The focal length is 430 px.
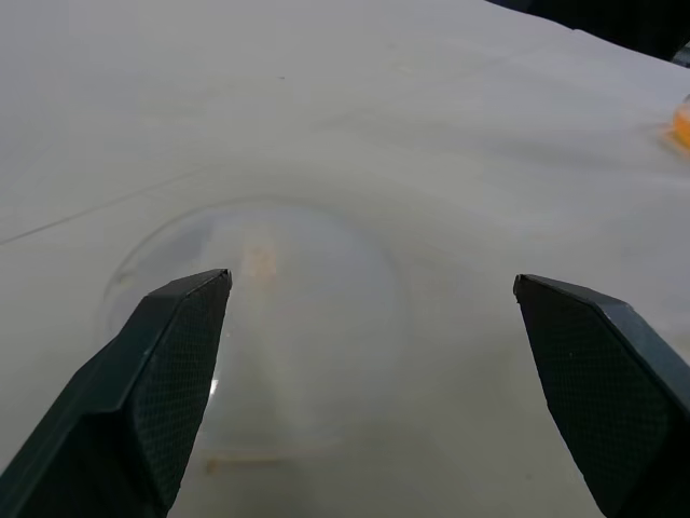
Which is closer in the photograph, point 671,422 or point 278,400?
point 671,422

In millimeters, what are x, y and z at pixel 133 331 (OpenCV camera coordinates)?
(-33, 11, 67)

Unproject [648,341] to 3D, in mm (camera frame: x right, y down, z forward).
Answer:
(48, 13, 66)

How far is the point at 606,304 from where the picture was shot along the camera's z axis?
74 mm

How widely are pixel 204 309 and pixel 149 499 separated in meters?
0.033

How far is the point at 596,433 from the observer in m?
0.070

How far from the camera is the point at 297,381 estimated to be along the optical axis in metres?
0.131

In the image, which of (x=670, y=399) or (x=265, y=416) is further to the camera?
(x=265, y=416)

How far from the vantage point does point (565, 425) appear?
0.257ft

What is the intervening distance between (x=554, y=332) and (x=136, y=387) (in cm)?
7.6

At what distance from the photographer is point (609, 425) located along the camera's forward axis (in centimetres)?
6.7

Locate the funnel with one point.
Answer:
(259, 324)

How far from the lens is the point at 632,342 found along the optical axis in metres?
0.066

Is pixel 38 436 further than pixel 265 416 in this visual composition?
No

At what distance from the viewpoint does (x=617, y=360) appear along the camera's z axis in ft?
0.217

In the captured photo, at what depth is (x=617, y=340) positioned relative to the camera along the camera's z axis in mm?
67

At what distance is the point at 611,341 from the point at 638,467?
0.019 m
